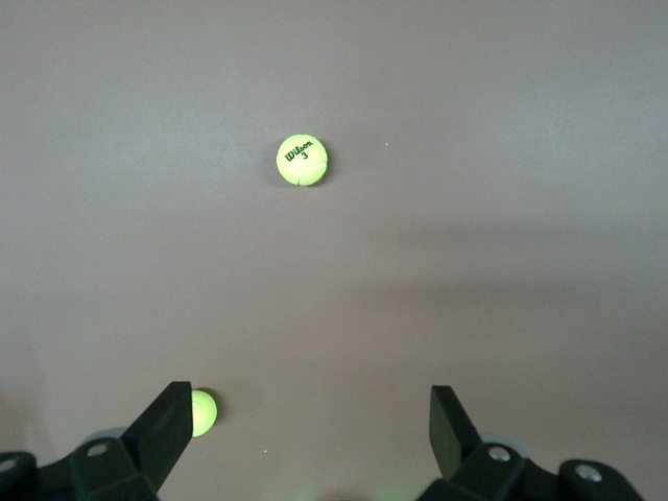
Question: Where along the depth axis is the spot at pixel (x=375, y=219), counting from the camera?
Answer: 60.2 cm

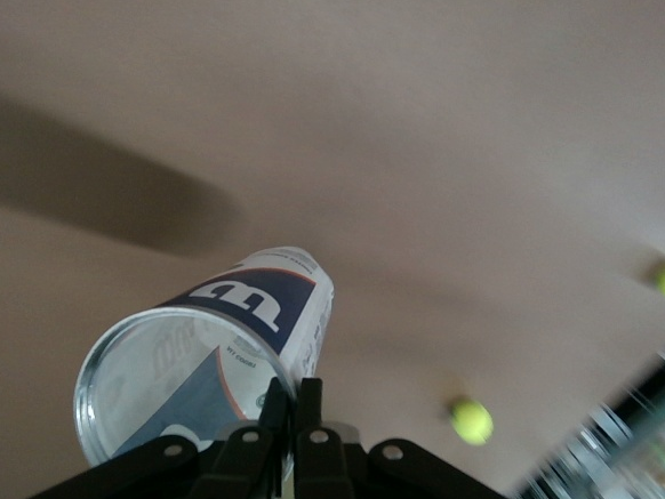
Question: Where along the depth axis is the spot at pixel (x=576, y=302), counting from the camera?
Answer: 78.0 cm

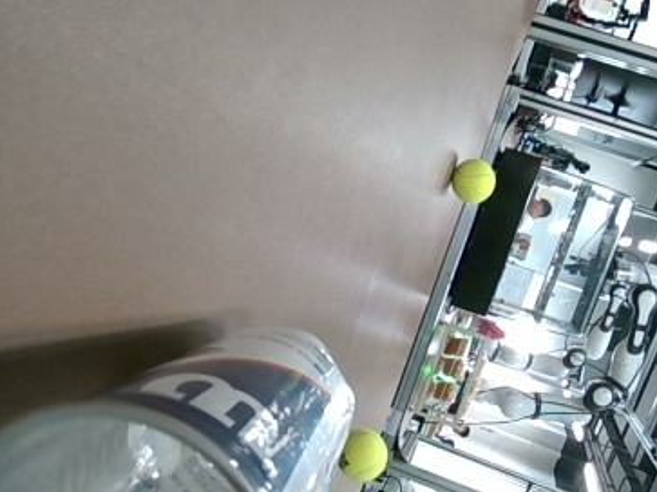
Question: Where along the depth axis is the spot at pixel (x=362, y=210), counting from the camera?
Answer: 54.9 cm

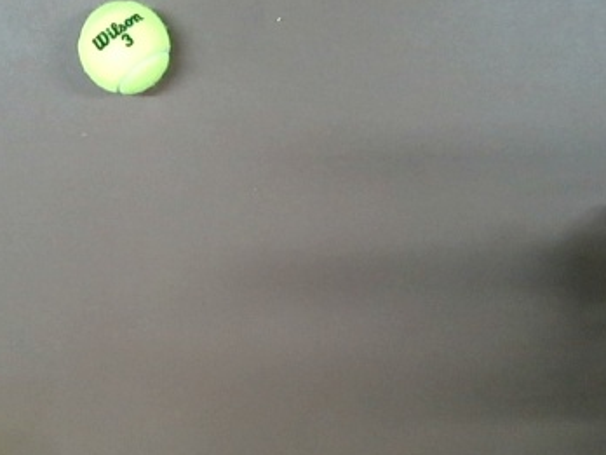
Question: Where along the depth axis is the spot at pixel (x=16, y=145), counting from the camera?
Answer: 53.7 cm

